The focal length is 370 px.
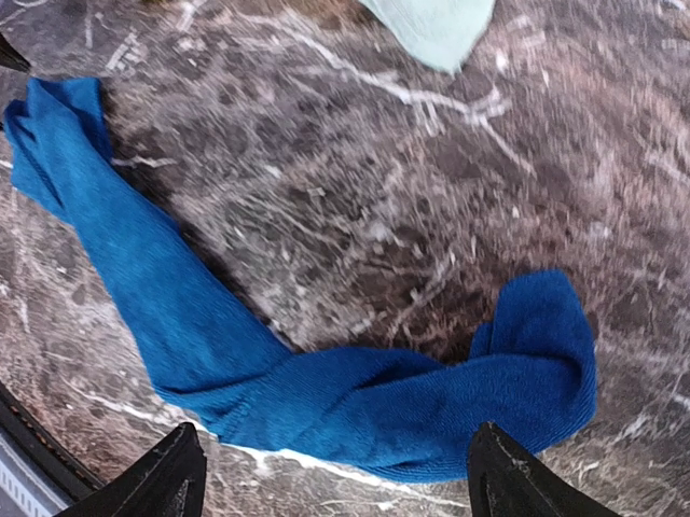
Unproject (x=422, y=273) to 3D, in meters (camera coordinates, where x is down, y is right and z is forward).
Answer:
(0.007, 0.046, 0.190)

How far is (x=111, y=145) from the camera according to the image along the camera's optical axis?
0.230m

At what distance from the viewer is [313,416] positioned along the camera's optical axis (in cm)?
15.5

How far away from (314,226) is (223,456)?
14.8 centimetres

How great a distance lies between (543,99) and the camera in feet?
0.618

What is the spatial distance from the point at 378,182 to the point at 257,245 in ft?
0.250

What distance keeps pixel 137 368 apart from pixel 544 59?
1.093 ft

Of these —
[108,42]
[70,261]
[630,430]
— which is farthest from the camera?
[108,42]

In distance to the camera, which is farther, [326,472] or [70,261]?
[70,261]

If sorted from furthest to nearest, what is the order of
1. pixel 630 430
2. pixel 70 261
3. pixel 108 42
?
pixel 108 42 > pixel 70 261 > pixel 630 430

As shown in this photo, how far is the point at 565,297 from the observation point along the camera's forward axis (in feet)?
0.504

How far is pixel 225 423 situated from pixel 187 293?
2.86 inches

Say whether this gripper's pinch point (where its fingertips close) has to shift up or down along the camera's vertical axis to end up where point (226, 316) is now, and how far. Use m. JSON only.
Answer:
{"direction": "up", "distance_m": 0.022}

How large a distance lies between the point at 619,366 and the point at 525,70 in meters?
0.190

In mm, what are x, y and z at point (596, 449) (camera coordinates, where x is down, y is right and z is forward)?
(114, 157, 162)

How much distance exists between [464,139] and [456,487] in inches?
7.79

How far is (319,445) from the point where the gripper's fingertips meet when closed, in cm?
7.5

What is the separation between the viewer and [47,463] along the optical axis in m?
0.215

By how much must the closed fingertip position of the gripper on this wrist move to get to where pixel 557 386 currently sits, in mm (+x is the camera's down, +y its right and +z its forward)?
(1, 92, 34)

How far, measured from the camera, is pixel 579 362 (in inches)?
5.08

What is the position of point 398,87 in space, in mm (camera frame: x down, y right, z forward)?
(-102, 38, 202)

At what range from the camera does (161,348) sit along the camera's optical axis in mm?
191

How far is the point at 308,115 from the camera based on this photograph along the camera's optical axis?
20.8 centimetres

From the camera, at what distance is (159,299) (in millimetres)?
191

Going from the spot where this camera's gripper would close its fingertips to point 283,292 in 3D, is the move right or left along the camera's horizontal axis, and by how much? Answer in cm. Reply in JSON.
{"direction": "left", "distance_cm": 2.9}

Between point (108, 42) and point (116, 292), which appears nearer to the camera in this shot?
point (116, 292)
